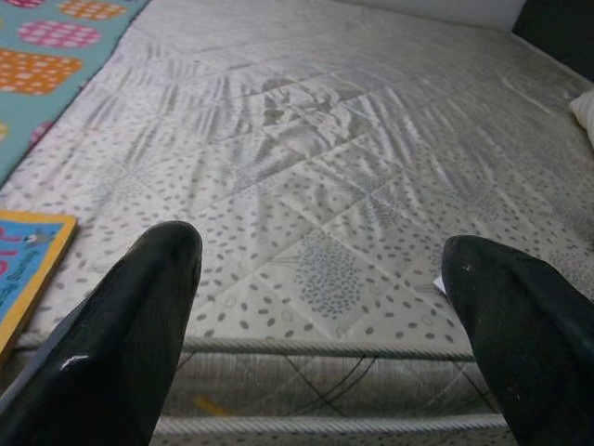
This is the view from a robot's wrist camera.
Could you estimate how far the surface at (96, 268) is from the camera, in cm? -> 32.4cm.
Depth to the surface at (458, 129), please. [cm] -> 68.4cm.
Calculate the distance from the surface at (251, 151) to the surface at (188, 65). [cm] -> 29.3cm.
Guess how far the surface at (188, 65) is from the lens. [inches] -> 26.6in.
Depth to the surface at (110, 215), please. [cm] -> 37.3cm.
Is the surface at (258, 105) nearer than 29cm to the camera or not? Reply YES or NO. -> NO.
